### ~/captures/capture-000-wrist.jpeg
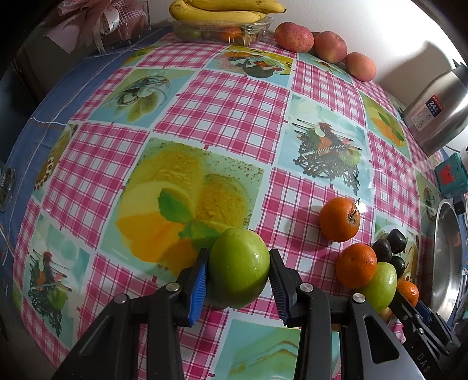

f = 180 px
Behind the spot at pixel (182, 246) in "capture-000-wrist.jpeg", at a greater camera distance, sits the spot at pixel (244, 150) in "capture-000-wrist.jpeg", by 0.028 metres.
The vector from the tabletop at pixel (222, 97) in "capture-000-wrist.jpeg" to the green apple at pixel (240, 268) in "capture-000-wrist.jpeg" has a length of 0.175 metres.
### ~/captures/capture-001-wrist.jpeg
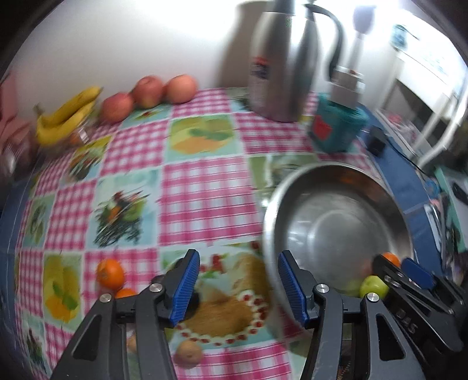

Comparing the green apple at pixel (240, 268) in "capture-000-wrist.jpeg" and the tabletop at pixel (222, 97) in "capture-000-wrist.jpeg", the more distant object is the tabletop.
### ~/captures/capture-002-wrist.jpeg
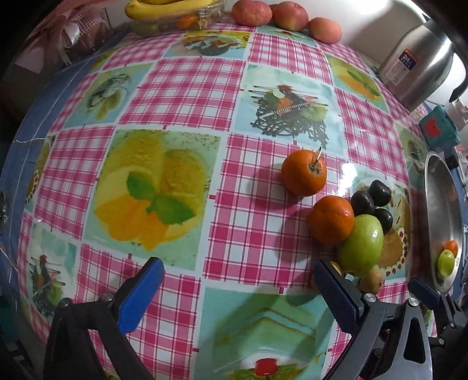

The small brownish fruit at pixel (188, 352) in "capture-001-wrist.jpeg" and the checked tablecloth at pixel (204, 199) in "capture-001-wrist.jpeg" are 0.172 metres apart.
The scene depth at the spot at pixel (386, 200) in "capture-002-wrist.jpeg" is 0.129 metres.
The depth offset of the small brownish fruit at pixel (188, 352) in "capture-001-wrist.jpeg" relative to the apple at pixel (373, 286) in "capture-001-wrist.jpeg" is -0.022 metres.
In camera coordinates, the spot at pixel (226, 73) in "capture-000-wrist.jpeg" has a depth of 0.185 metres.
